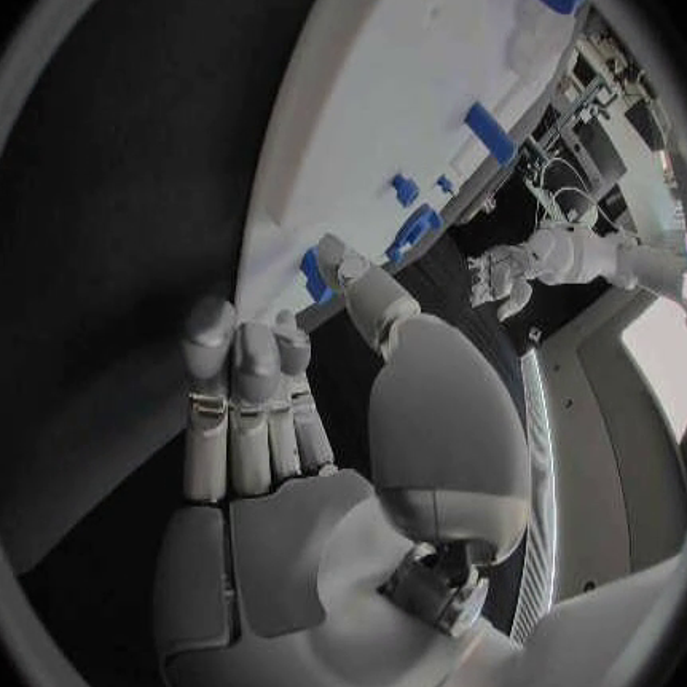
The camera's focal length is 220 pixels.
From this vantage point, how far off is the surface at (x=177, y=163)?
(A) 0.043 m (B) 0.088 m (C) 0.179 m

(A) 0.043 m

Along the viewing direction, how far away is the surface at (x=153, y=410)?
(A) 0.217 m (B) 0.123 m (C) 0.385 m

(B) 0.123 m

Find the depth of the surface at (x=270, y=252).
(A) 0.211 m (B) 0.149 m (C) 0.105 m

(C) 0.105 m

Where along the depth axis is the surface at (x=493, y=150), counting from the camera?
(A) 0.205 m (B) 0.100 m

(B) 0.100 m

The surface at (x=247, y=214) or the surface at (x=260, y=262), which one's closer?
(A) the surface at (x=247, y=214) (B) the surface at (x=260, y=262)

(A) the surface at (x=247, y=214)

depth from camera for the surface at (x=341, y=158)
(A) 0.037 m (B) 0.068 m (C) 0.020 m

(B) 0.068 m

